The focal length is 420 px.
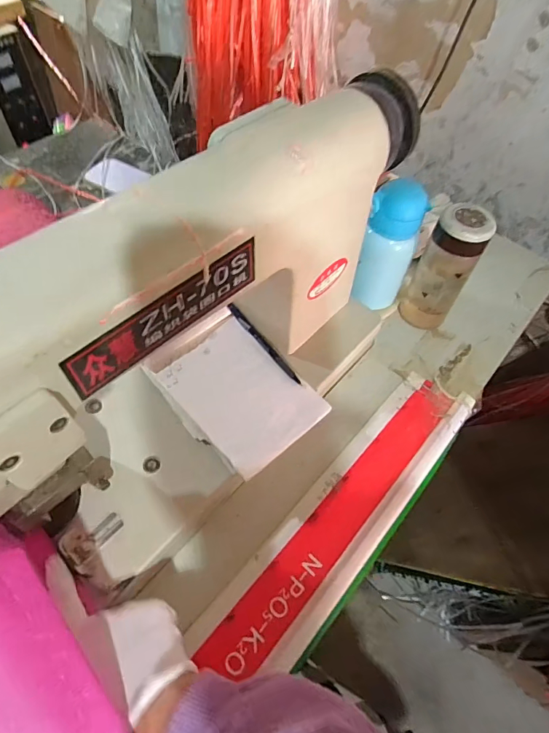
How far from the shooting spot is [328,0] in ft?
2.370

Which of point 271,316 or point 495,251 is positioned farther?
point 495,251

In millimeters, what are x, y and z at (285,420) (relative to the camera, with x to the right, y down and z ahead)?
(12, 59, 465)

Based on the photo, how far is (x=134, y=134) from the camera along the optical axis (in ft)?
4.465

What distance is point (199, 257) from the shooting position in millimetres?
290

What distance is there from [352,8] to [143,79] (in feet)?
2.061

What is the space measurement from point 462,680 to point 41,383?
1129mm

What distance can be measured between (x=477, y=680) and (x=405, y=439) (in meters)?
0.806

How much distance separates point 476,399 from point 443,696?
79.7 cm

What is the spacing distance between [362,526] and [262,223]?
0.326 m

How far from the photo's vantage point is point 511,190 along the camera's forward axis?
2.579 ft

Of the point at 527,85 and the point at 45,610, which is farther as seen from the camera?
the point at 527,85

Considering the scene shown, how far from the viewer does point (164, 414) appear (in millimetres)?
462

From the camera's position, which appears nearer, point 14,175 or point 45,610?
point 45,610

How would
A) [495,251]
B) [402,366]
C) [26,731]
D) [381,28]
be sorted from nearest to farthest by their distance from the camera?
[26,731]
[402,366]
[495,251]
[381,28]

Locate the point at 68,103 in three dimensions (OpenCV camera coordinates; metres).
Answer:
(-0.762, -0.975, 1.564)

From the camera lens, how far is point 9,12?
1.182 meters

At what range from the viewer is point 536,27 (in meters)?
0.622

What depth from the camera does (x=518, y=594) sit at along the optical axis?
0.754m

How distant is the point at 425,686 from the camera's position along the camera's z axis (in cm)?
94.5

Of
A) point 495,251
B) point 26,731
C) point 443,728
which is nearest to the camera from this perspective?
point 26,731

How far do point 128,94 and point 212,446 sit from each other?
4.121ft

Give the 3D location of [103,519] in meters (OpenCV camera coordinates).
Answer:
(-0.162, 0.145, 0.400)
